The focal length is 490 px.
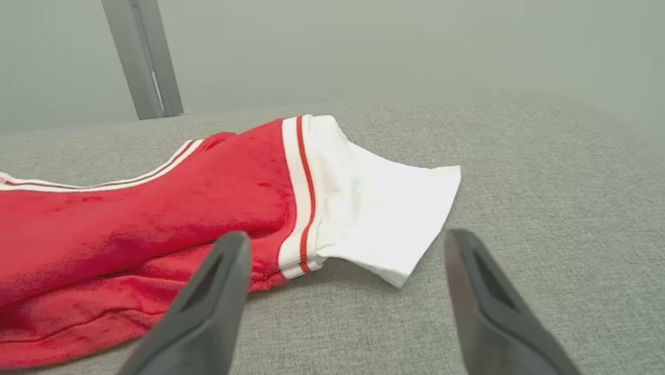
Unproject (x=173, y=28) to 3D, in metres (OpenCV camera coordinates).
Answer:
(-0.236, -0.236, 0.731)

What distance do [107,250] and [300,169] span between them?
119mm

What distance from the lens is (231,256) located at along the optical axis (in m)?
0.096

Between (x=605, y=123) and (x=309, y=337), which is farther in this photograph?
(x=605, y=123)

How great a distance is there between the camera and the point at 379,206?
0.295m

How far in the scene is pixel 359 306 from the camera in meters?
0.241

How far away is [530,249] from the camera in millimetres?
274

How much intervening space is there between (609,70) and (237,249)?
0.913 m

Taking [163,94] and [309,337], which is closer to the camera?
[309,337]

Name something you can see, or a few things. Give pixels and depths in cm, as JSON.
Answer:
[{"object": "garment", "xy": [24, 258], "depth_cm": 22.5}]

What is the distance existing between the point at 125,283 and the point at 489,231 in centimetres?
20.2

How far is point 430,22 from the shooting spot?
0.764 meters

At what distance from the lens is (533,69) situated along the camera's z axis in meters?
0.823

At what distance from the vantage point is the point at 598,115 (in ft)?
1.481

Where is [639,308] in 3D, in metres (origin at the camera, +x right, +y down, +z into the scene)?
(0.153, 0.060, 0.239)

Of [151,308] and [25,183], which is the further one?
[25,183]

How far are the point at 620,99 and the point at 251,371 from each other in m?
0.888

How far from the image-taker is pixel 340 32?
75.7 centimetres
